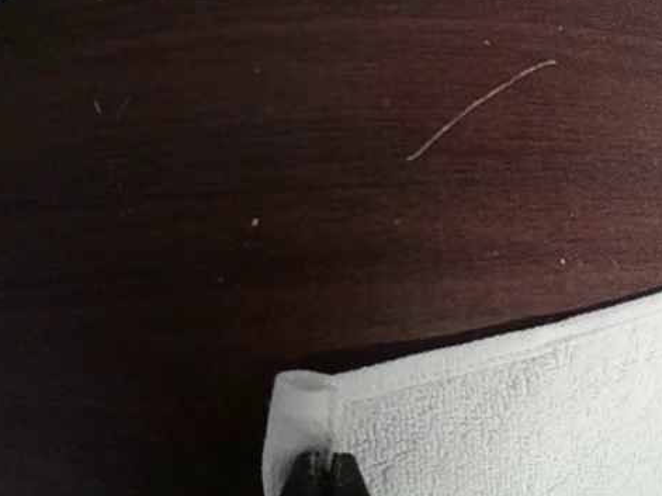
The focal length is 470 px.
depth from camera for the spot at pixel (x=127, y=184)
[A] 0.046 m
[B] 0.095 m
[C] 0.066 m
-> [B] 0.095 m
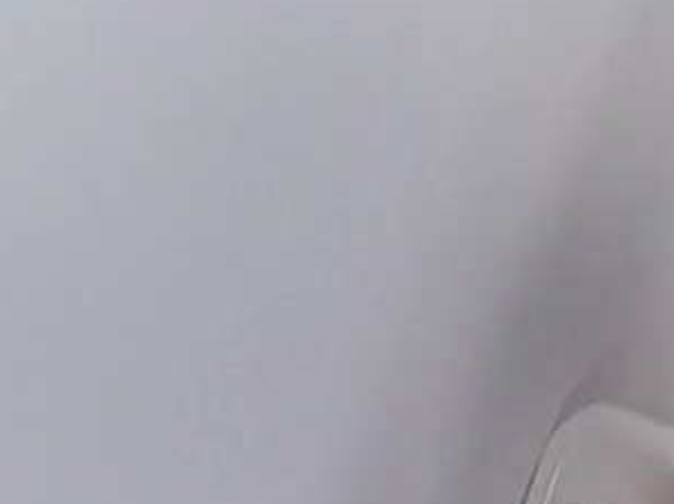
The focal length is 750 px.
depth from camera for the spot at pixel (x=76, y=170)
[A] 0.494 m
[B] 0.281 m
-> [B] 0.281 m
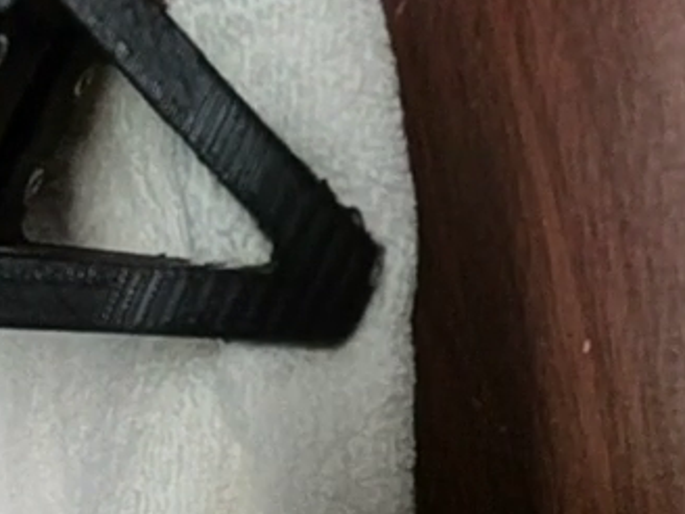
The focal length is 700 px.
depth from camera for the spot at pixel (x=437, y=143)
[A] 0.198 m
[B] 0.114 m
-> [B] 0.114 m
